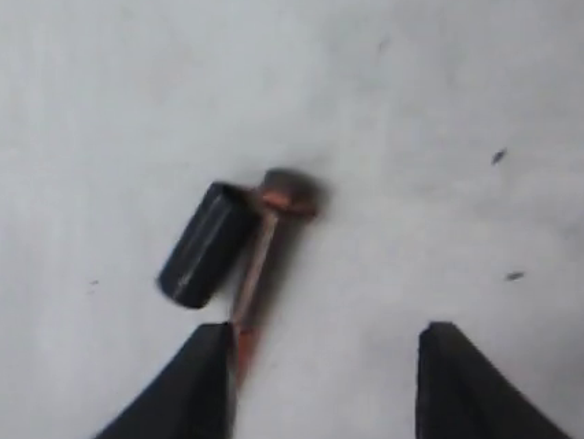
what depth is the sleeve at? 7.8 inches
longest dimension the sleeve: 1.6 inches
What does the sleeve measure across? 0.7 inches
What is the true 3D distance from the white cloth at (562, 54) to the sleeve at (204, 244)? 4.4 inches
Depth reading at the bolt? 7.9 inches
